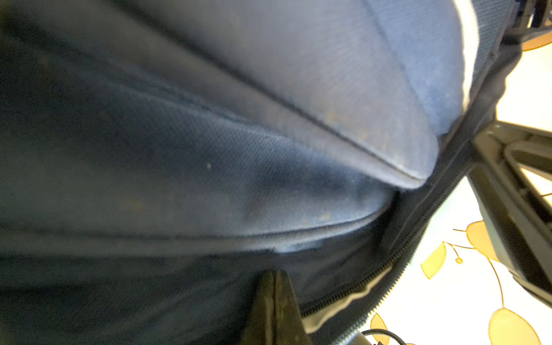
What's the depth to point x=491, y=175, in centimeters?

The distance between the lens and point x=491, y=175 is 11.3 centimeters.

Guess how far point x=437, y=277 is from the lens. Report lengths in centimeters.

Relative to the camera, point x=437, y=277 sits at a depth of 53.4 centimeters.

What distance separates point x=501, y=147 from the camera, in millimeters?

The distance from the camera to point x=501, y=147 is 111 millimeters.

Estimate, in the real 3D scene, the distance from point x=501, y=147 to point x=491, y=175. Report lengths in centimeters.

The 3D distance between point x=501, y=147 and point x=491, y=175 comes to 1.6 centimeters.

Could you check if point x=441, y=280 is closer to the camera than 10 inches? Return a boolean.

false

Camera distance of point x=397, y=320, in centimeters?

The depth of point x=397, y=320 is 58.6 centimeters.

